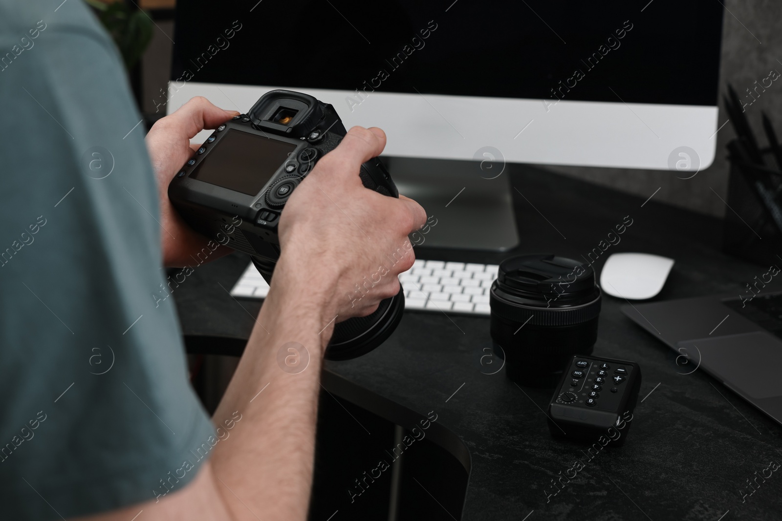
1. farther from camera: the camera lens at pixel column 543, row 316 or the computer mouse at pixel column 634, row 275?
The computer mouse.
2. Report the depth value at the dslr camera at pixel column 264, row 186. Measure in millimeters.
That's 745 millimeters.
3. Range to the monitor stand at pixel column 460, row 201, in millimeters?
The depth is 1143 millimeters.
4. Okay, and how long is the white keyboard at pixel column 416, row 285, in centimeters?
It comes to about 23.7 centimeters.
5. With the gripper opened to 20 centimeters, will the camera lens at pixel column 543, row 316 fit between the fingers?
Yep.
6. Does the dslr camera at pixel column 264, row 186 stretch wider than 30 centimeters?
Nope.
